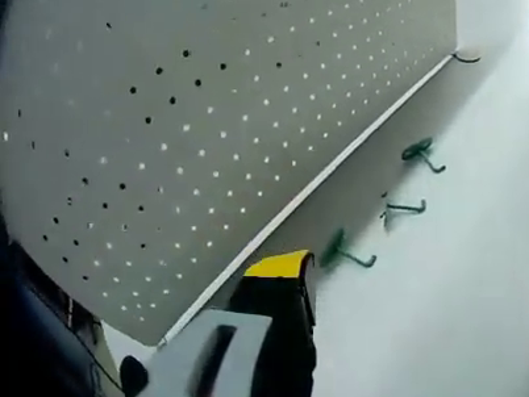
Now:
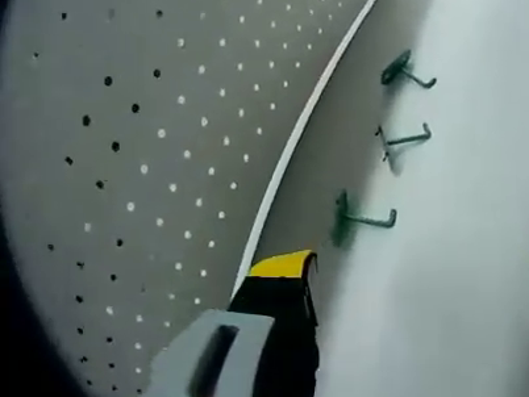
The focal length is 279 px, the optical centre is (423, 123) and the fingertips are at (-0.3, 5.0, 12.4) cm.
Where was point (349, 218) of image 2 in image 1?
[339, 251]
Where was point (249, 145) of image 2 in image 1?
[265, 185]
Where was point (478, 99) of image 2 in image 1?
[476, 191]
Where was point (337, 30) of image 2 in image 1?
[376, 108]
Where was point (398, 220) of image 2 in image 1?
[376, 264]
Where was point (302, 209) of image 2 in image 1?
[303, 235]
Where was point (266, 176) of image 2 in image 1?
[271, 213]
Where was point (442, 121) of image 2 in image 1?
[442, 200]
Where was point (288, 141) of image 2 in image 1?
[299, 193]
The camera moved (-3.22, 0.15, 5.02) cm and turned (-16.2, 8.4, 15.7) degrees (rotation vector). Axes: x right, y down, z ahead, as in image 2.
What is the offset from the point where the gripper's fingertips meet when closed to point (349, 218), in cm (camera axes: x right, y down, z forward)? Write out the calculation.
In image 1: (339, 251)
Lens distortion: too large to triangulate
Depth by eye ~ 20.1 cm
Right of the camera ~ -5.7 cm
Down from the camera ~ 7.3 cm
Offset = (right, down, depth) - fingertips = (-5.7, 7.3, 20.1) - (-0.3, 5.0, 12.4) = (-5.4, 2.3, 7.7) cm
Between the fingers? no
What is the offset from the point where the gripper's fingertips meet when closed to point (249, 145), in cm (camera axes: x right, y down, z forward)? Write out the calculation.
In image 1: (265, 185)
Lens distortion: too large to triangulate
Depth by eye ~ 19.5 cm
Right of the camera ~ -14.2 cm
Down from the camera ~ 1.7 cm
Offset = (right, down, depth) - fingertips = (-14.2, 1.7, 19.5) - (-0.3, 5.0, 12.4) = (-13.9, -3.3, 7.1) cm
Between the fingers? no
